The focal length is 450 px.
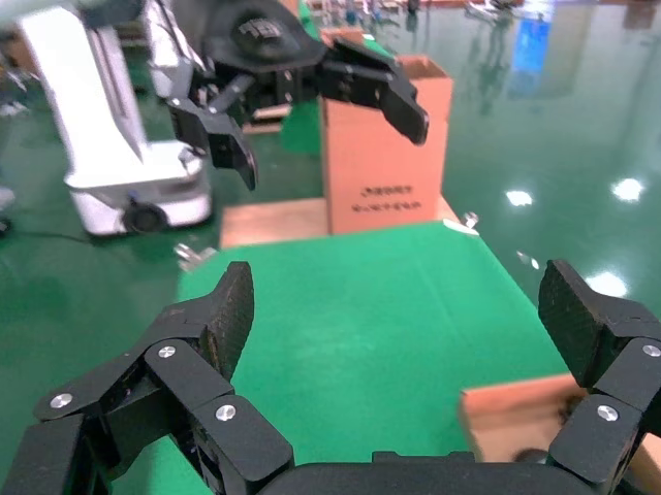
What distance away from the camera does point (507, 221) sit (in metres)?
2.062

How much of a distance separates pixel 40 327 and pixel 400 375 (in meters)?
1.519

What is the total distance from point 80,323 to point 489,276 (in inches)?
57.93

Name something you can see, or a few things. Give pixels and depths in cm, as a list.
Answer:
- tall cardboard carton [385, 154]: 146.4 cm

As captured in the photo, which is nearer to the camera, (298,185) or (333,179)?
(333,179)

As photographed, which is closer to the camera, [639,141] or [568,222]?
[568,222]

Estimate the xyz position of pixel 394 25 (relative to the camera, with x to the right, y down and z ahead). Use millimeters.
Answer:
(783, -2721, 5464)

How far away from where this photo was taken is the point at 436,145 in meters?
1.471

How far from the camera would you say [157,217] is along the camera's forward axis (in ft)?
6.602

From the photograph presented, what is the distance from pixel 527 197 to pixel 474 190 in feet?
0.877

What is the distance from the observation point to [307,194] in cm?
221.6

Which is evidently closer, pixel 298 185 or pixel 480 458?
pixel 480 458

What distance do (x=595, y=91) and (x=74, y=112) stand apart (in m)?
3.652

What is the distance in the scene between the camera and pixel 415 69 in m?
1.563

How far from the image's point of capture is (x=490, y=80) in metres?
3.762

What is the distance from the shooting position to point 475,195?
2.259m

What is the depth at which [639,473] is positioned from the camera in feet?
1.531

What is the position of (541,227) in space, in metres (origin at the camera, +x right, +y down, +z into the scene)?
(0.978, -0.094, 2.005)
